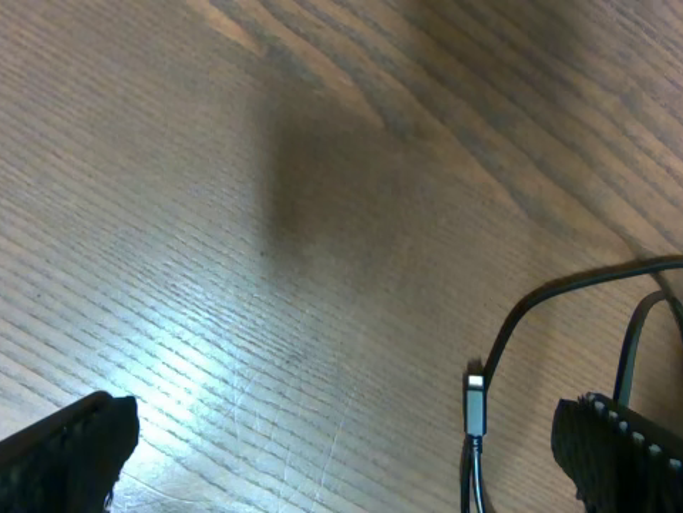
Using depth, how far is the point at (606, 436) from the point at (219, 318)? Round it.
Roughly 6 in in a straight line.
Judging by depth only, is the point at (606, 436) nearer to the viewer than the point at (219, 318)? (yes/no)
Yes.
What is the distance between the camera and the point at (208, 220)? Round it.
I'd say 8 in.
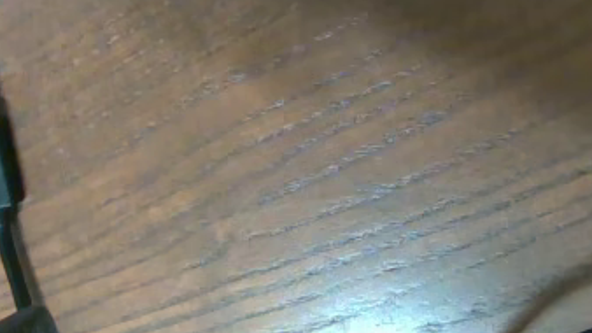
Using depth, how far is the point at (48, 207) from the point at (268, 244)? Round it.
Roughly 3 in in a straight line.
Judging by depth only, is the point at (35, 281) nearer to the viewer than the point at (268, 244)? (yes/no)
No.
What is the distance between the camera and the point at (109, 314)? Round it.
I'd say 7 in.
